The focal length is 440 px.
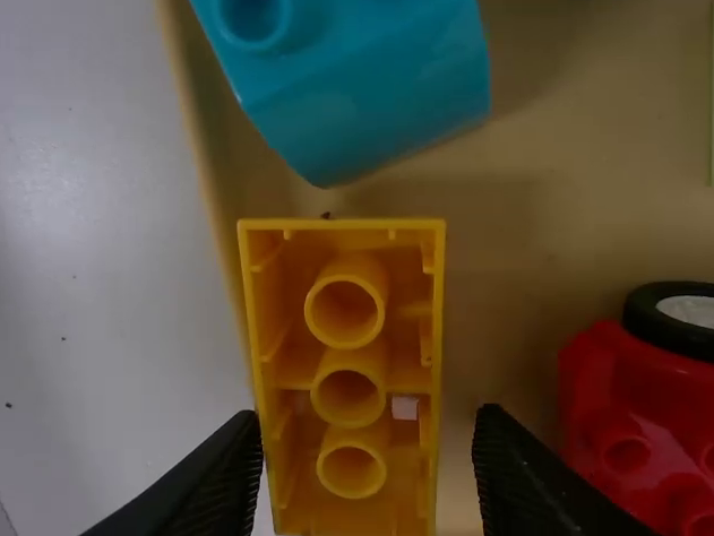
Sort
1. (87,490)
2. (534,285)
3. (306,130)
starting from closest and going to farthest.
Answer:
(306,130)
(534,285)
(87,490)

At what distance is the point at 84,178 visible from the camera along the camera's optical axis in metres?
0.099

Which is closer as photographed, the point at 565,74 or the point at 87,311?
the point at 565,74

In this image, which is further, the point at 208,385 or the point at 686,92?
the point at 208,385

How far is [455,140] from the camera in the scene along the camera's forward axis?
0.285ft

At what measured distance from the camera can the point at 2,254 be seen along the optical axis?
10.8 centimetres

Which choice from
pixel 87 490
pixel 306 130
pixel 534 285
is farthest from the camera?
pixel 87 490

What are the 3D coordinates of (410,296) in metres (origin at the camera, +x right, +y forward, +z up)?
(0.009, 0.079, -0.005)

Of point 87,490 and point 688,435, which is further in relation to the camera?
point 87,490

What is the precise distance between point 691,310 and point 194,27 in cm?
10.8

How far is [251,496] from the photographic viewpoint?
86mm

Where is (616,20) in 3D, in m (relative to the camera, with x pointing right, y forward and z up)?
(0.046, 0.078, 0.044)

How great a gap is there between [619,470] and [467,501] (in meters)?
0.047

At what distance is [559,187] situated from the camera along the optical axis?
87mm

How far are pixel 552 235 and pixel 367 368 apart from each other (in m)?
0.049

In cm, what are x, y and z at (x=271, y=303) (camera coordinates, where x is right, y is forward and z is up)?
(-1.5, 7.9, -0.6)

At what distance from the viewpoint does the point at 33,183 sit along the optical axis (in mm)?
101

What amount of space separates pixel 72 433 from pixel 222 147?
9.4 cm

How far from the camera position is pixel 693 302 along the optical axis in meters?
0.084

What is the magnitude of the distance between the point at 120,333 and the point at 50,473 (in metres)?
0.055

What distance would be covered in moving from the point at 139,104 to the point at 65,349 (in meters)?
0.066

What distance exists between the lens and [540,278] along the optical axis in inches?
3.68

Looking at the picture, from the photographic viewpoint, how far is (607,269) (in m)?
0.091
